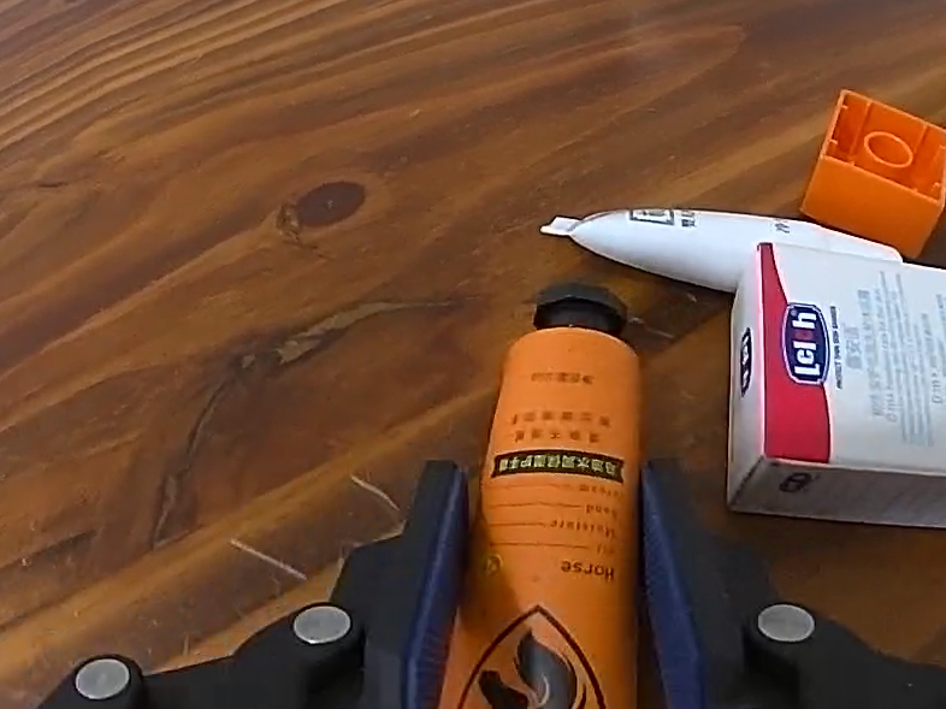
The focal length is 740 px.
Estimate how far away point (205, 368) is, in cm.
14.7
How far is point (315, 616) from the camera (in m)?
0.078
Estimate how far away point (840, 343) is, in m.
0.121
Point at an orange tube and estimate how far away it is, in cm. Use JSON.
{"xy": [551, 610], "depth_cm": 9.7}
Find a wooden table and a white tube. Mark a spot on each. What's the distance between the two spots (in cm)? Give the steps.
Wooden table: pixel (76, 117), depth ≈ 20.3 cm
White tube: pixel (714, 243), depth ≈ 14.4 cm
Offset in the image plane ≈ 19.3 cm
Depth offset = 20.3 - 14.4 = 5.9 cm
Distance = √(offset in the image plane² + depth offset²) = √(19.3² + 5.9²) = 20.2 cm
